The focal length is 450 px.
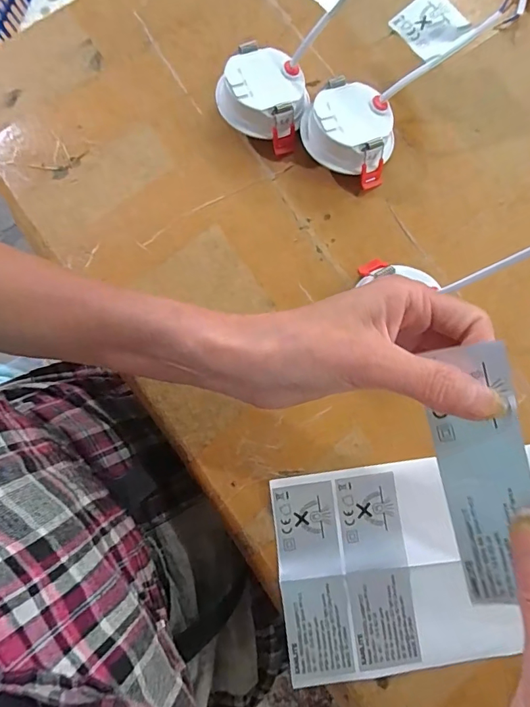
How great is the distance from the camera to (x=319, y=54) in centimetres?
35.6

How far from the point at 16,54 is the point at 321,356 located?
0.404 meters

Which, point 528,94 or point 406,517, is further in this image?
point 528,94

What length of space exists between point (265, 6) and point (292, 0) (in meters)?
0.023

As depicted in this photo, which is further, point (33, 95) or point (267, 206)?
point (33, 95)

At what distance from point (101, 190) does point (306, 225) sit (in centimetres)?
16.4

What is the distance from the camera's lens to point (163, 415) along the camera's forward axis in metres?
0.333

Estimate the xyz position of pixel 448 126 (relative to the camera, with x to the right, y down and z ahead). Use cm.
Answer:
(14.7, -18.0, 33.6)

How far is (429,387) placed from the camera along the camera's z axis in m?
0.176

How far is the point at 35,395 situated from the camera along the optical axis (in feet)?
1.258

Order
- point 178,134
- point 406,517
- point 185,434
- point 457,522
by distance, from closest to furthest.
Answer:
point 457,522, point 406,517, point 185,434, point 178,134

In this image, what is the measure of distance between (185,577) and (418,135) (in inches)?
15.09

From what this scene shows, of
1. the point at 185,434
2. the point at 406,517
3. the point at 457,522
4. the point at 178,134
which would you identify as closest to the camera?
the point at 457,522

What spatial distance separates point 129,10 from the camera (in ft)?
1.299

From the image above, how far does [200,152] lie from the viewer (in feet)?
1.197

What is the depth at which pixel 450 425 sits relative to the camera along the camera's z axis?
0.643 feet

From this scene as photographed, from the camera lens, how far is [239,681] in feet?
1.297

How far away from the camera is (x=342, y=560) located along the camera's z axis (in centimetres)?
29.5

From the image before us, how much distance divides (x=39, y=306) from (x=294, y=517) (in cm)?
20.0

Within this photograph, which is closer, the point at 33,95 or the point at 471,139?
the point at 471,139

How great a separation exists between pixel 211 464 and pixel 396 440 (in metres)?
0.129

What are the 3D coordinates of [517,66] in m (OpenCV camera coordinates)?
(0.207, -0.234, 0.336)

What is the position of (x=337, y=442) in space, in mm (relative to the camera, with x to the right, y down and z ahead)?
(53, 62, 314)
